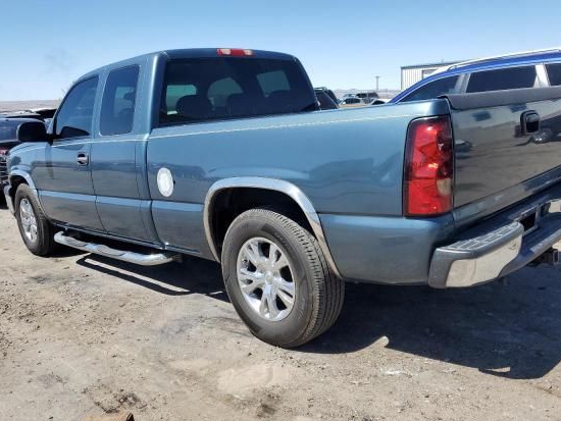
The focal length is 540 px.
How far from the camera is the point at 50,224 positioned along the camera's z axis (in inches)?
231

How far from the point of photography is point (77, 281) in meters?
5.13

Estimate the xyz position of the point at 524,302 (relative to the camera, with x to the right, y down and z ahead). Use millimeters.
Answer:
(1781, 669, 3844)

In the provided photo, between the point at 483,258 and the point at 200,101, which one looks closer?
the point at 483,258

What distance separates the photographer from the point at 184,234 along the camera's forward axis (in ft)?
12.6

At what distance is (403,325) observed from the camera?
3.63 metres

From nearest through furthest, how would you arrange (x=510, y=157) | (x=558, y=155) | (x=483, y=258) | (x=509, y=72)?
(x=483, y=258), (x=510, y=157), (x=558, y=155), (x=509, y=72)

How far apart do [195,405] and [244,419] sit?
1.03ft

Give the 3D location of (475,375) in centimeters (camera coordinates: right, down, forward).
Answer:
(109, 92, 294)

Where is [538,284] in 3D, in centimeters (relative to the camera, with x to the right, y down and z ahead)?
(203, 59, 416)

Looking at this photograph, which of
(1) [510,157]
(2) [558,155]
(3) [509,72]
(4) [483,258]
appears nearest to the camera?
(4) [483,258]

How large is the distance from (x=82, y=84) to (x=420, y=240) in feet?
12.5

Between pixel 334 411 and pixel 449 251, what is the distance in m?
0.99

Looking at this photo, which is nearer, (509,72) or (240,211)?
(240,211)

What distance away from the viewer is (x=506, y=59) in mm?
6269

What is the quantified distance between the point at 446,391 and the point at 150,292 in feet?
9.08

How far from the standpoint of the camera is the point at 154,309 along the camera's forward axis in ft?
14.0

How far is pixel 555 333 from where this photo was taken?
3345 millimetres

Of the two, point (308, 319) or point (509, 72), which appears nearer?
point (308, 319)

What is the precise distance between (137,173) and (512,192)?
262cm

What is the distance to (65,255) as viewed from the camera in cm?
616

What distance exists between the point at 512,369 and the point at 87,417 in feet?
7.41

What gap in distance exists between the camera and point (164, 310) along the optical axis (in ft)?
13.9
